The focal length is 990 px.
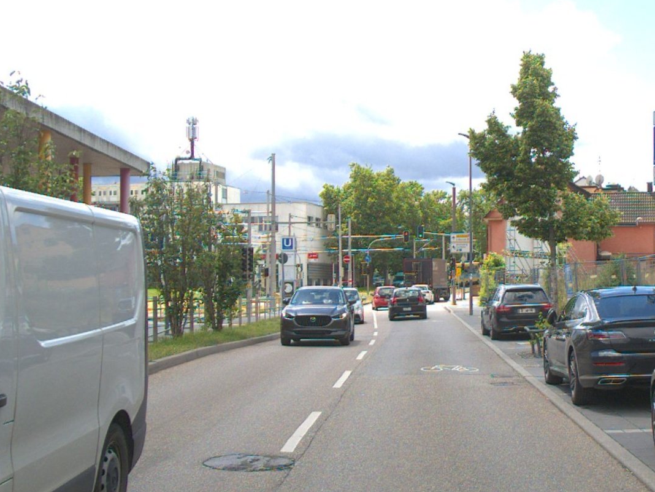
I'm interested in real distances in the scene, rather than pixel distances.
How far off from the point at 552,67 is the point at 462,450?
12.8 metres

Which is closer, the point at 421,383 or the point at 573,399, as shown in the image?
the point at 573,399

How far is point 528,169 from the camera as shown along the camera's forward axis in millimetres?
19907

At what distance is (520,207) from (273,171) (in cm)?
4944

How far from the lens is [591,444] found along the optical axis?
942cm

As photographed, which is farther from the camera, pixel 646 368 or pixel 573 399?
pixel 573 399

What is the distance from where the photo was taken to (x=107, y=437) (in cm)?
585

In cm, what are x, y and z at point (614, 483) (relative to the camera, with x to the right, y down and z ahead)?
(228, 180, 764)

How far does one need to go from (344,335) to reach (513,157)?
7642mm

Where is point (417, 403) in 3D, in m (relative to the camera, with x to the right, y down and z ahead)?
(1.18, 1.97, 12.95)

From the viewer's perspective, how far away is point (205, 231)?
75.7 feet

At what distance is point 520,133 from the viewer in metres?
20.4

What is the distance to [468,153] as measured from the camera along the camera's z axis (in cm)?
2022

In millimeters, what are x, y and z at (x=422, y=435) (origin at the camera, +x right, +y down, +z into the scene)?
(969, 1853, 10091)

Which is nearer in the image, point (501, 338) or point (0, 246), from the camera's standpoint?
point (0, 246)

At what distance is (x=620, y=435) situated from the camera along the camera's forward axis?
9596 mm

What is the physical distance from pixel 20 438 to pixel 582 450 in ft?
19.6

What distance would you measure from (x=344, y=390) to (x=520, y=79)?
29.4ft

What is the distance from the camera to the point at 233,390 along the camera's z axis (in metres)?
14.4

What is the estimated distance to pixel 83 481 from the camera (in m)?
5.42

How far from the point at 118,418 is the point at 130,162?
23.8 meters

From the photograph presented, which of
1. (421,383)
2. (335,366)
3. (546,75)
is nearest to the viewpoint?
(421,383)

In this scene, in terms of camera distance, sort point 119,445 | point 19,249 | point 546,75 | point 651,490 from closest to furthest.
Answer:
point 19,249, point 119,445, point 651,490, point 546,75
